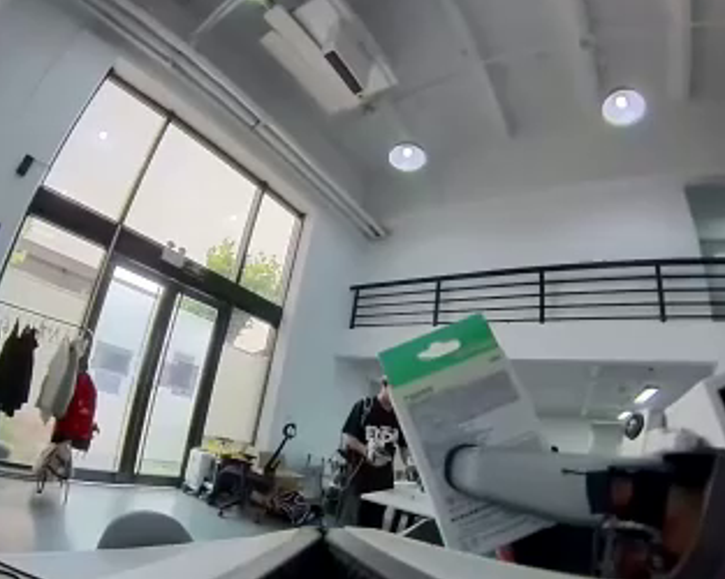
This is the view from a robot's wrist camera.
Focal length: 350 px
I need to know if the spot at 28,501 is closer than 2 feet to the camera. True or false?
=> False.
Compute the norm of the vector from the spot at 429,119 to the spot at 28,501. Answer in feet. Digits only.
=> 21.0
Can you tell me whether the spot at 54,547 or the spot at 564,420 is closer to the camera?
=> spot at 54,547
